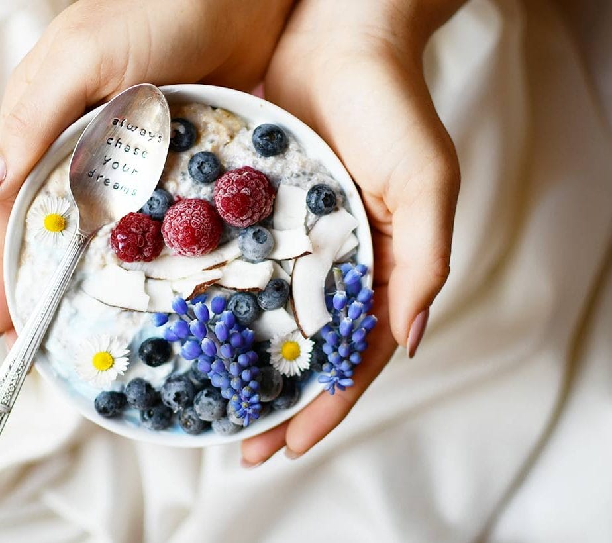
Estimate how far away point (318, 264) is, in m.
0.484
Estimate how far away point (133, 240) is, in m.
0.476
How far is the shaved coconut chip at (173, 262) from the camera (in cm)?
48.3
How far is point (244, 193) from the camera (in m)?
0.472
